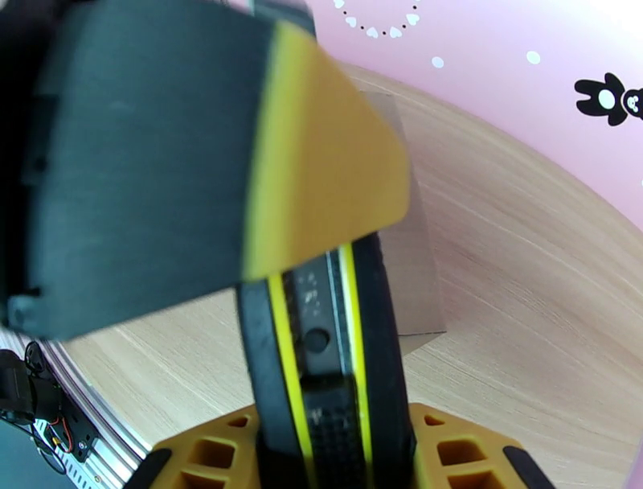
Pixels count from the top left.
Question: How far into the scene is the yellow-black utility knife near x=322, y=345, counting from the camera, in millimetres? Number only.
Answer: 71

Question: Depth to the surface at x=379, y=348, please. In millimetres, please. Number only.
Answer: 69

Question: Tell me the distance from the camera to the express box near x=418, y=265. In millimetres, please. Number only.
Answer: 240

